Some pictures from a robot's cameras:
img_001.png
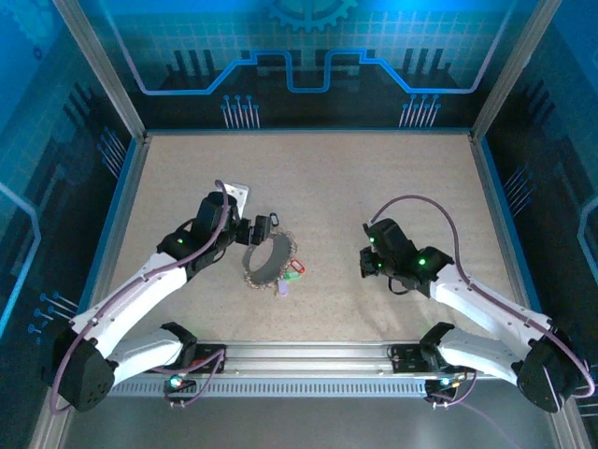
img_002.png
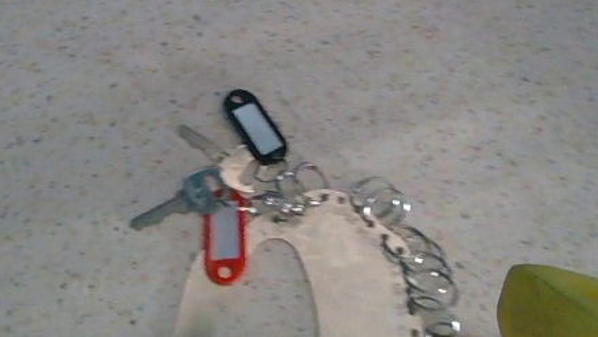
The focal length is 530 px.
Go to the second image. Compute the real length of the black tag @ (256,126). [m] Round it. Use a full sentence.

Along its longest axis, the black tag @ (256,126) measures 0.05 m.

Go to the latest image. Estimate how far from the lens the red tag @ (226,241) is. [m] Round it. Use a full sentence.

Looking through the camera, the red tag @ (226,241) is about 0.27 m away.

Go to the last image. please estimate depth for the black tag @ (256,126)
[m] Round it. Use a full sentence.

Measured from the camera, the black tag @ (256,126) is 0.30 m away.

